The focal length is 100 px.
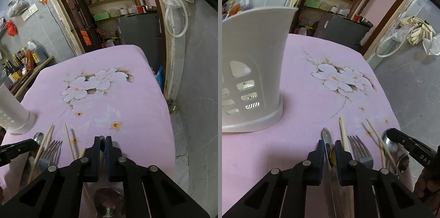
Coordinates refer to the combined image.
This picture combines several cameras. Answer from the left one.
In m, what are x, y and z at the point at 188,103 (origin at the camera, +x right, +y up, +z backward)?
(0.665, 0.051, -0.668)

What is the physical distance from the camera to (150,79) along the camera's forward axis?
0.198m

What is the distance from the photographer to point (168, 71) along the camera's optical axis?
77.2 centimetres

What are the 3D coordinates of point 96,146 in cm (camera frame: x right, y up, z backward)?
(-1.2, -3.7, -9.9)

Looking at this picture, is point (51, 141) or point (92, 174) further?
point (51, 141)

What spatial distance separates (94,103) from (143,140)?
4.36 inches

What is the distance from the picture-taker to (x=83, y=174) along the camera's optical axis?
0.206 ft

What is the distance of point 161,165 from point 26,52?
113.3cm

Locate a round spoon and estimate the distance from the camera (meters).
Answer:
[108,201], 0.069 meters

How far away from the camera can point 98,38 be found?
129.6cm

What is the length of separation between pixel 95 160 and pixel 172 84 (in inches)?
39.29

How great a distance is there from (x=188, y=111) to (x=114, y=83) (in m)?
0.803

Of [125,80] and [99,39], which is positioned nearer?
[125,80]

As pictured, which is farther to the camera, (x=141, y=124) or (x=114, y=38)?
(x=114, y=38)

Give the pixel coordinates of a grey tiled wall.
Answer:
[200, 100]

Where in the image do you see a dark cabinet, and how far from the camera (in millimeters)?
[140, 30], 778 millimeters

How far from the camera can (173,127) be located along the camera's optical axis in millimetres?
815

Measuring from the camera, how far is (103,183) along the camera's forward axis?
98 mm

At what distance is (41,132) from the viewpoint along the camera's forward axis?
0.179 meters

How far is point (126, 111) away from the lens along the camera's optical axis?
16.0 centimetres
